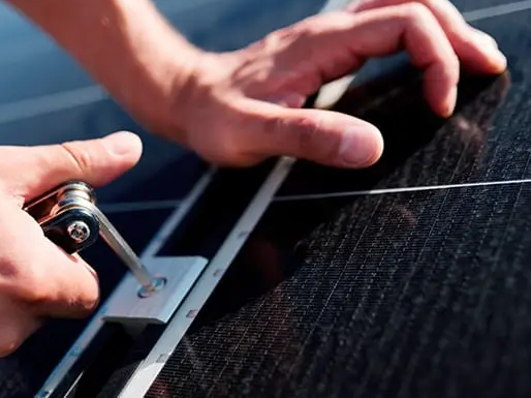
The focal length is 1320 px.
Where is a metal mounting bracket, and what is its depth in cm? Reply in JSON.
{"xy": [159, 299], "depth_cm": 54.3}
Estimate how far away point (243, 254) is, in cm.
54.6
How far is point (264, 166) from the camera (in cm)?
61.4
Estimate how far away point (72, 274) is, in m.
0.522
